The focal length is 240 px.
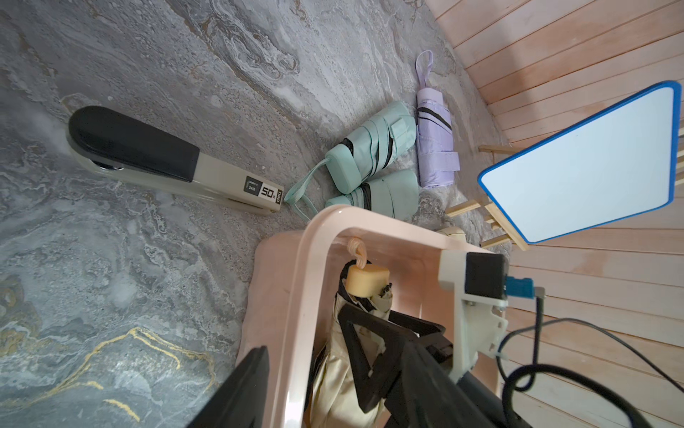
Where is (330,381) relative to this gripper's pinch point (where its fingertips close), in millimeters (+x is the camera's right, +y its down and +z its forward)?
(-5, 76, 104)

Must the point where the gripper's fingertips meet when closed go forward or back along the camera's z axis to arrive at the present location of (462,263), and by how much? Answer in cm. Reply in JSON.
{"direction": "forward", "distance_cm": 8.0}

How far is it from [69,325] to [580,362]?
0.928 metres

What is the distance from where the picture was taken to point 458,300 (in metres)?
0.173

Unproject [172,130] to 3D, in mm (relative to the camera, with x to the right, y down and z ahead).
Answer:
(-141, -72, 207)

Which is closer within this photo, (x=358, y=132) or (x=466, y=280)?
(x=466, y=280)

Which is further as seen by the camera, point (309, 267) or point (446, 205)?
point (446, 205)

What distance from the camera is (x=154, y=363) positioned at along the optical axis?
199 mm

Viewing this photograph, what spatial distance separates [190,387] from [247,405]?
0.196 metres

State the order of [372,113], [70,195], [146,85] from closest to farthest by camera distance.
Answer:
[70,195] < [146,85] < [372,113]

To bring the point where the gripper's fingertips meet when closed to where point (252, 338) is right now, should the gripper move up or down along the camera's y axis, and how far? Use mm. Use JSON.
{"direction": "down", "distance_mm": 48}

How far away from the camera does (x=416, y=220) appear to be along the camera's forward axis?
0.423m

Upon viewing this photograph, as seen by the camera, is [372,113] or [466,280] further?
[372,113]

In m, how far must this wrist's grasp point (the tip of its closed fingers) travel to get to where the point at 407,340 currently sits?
0.091

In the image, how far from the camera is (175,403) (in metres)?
0.207

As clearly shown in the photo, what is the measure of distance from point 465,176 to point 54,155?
60.9cm

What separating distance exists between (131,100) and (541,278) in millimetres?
938

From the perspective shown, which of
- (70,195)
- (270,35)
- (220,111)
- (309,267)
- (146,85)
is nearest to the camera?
(309,267)

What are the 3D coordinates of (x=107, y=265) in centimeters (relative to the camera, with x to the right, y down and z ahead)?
(-17.3, 3.3, 18.2)

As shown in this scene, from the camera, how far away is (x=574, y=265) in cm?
64.6

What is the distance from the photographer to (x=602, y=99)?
0.558 m

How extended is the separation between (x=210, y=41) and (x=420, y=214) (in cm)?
37.1

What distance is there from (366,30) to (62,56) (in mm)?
335

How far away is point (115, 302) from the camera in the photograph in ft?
0.605

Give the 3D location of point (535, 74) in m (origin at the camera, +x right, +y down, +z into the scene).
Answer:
(0.456, -0.308, 0.546)

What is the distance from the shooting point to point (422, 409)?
76 mm

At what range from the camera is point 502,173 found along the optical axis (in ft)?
1.228
